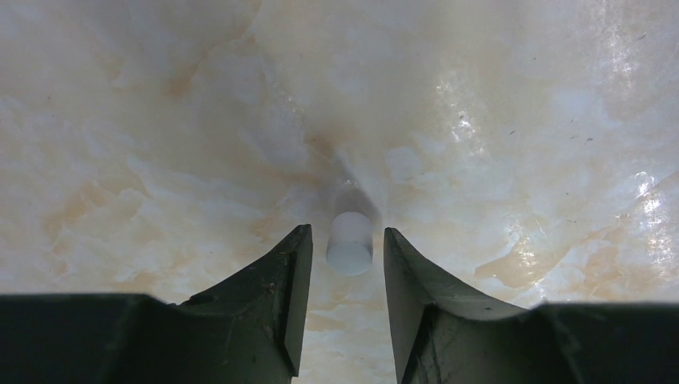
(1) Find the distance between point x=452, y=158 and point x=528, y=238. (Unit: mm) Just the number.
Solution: 55
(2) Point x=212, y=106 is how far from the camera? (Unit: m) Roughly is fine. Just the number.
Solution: 0.14
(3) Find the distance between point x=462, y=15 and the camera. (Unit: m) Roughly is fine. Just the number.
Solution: 0.11
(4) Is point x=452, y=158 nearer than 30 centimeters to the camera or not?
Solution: Yes.
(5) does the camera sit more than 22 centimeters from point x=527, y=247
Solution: No.
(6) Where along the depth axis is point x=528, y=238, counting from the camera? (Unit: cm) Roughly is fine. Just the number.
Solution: 16
